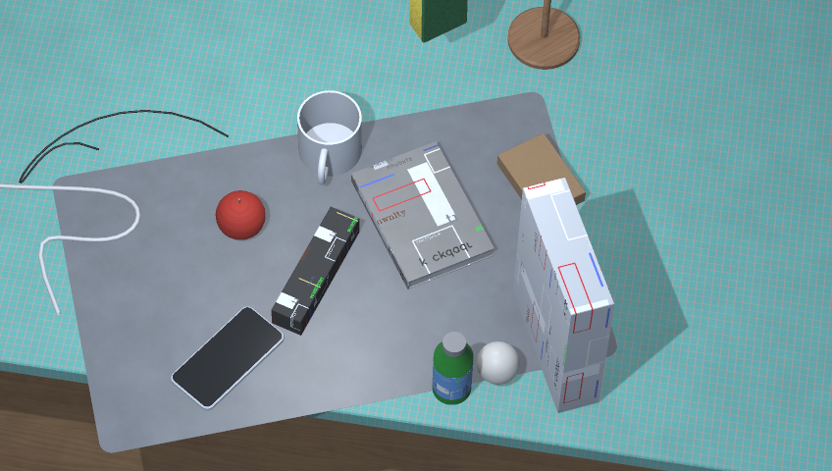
how far the ball at pixel (497, 362) from the box at pixel (315, 271)
=> The distance is about 0.28 meters.
What's the overall length of the box at pixel (315, 271)?
=> Looks like 0.18 meters.
What gripper opening do I need for the ball at pixel (497, 362)?
=> 0.06 meters
With the gripper opened to 0.07 meters, will the box at pixel (315, 271) fit between the fingers? Write 1 for yes and 0 for no.
=> 1
Judging by the image, how wide do you think the book at pixel (422, 215) is?
=> Something like 0.13 meters.
